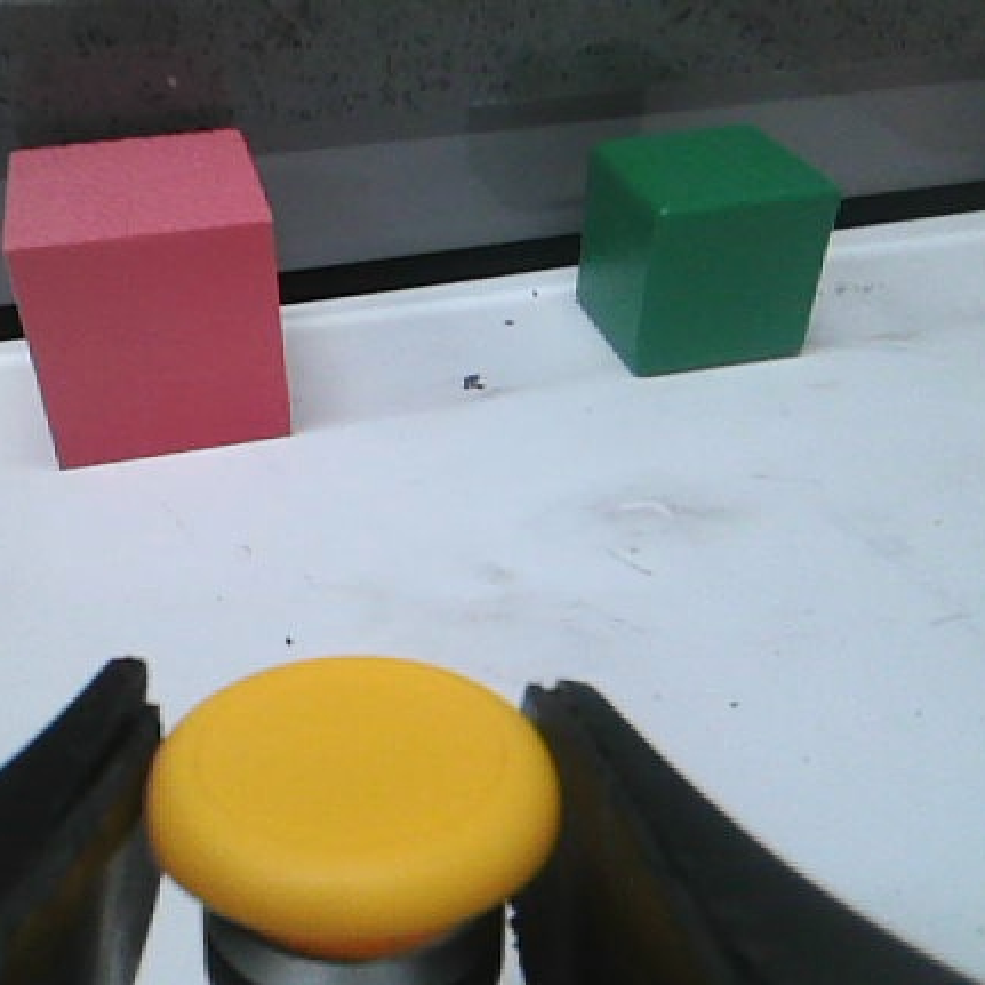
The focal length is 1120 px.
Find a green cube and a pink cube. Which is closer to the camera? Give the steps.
Green cube: at (707, 229), depth ≈ 28.1 cm
Pink cube: at (138, 241), depth ≈ 24.9 cm
Compare the depths: 24.9 < 28.1
Answer: pink cube
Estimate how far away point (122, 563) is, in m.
0.251
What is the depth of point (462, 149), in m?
0.330
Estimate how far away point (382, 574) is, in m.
0.245
